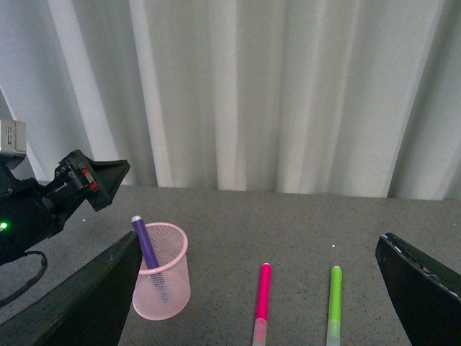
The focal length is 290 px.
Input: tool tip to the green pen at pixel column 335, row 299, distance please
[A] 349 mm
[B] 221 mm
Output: [A] 349 mm
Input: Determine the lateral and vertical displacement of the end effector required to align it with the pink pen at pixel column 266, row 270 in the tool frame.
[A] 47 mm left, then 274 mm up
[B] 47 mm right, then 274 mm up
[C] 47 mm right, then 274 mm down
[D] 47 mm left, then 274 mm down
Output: [C] 47 mm right, then 274 mm down
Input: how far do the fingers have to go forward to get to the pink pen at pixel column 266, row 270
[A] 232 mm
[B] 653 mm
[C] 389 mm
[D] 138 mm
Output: [A] 232 mm
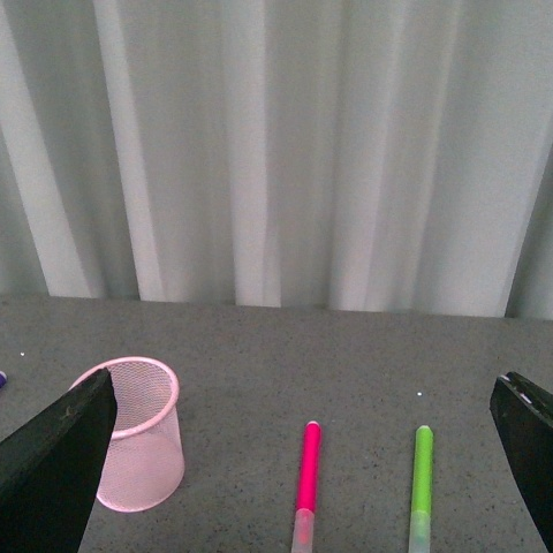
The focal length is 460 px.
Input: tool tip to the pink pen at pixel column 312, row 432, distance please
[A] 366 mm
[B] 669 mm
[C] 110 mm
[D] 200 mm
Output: [A] 366 mm
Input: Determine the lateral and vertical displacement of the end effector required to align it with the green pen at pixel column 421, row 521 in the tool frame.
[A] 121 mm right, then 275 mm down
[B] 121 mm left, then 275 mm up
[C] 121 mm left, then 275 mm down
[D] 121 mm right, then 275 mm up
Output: [A] 121 mm right, then 275 mm down
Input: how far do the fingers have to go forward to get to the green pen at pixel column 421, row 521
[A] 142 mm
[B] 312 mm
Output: [A] 142 mm
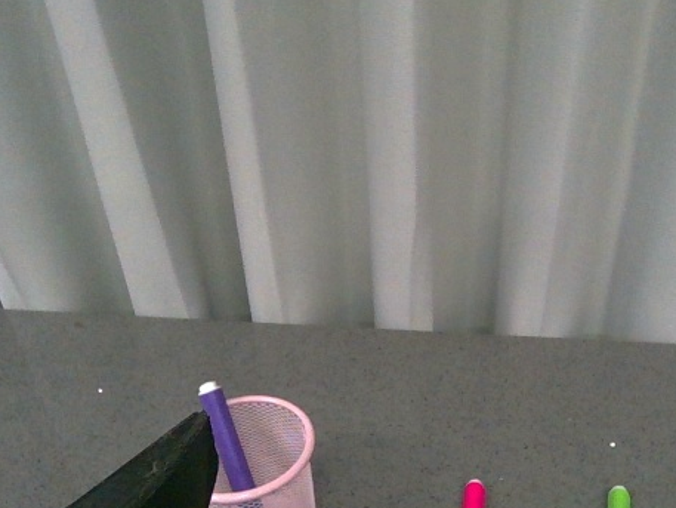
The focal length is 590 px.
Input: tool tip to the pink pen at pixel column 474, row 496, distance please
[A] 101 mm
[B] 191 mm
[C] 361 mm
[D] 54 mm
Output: [C] 361 mm
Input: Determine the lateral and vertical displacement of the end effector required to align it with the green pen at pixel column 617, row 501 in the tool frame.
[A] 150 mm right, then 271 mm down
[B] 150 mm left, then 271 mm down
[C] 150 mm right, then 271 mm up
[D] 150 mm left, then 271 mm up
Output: [A] 150 mm right, then 271 mm down
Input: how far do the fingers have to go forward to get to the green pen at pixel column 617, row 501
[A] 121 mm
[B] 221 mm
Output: [B] 221 mm
